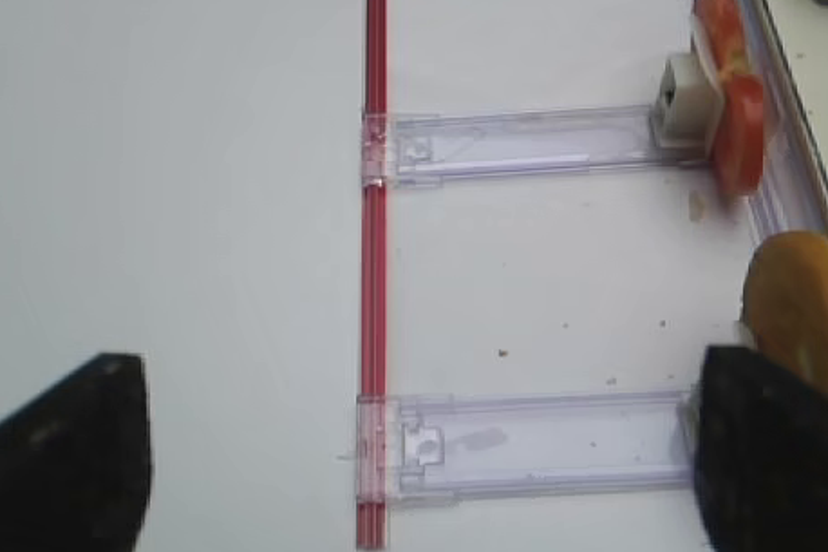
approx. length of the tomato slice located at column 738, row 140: 1.8 in
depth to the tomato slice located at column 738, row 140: 13.3 in
